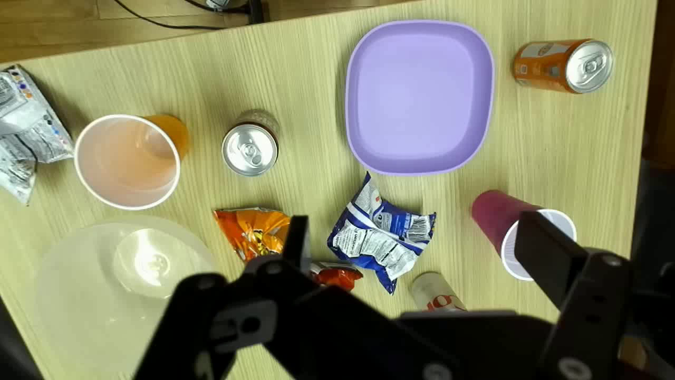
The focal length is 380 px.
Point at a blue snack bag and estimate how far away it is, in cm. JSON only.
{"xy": [383, 237], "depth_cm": 50.0}
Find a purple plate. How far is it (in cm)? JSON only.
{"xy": [418, 101], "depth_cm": 49.5}
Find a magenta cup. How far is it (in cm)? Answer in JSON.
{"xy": [496, 217], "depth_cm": 48.4}
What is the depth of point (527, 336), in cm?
8.5
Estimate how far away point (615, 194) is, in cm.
58.1
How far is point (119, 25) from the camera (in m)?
1.07
